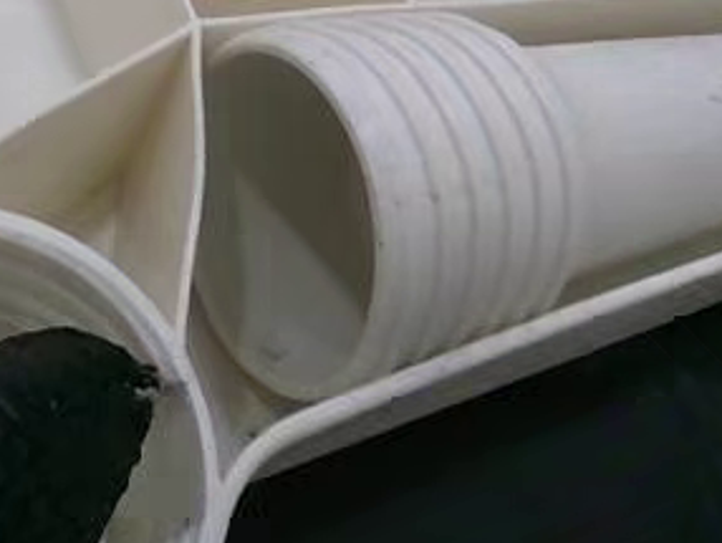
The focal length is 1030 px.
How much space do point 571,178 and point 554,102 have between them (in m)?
0.01

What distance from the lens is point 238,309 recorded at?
0.15m

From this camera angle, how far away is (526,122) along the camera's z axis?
13.7 cm

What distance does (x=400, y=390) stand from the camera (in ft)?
0.45

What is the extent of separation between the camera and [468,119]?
13.2 centimetres

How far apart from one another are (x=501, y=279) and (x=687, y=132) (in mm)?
51

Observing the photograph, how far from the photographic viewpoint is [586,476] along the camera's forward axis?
18.8 cm

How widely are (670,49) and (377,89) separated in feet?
0.24

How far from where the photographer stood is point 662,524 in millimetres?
191

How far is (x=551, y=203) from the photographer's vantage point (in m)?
0.14

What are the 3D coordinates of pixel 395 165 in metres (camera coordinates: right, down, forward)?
(0.004, -0.013, 0.123)

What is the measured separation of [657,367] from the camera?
207 mm

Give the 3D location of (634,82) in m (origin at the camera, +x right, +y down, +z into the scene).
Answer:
(0.043, -0.030, 0.162)

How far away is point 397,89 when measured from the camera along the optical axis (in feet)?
0.42

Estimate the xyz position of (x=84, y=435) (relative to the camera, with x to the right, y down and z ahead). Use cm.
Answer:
(-2.3, 1.4, 8.6)
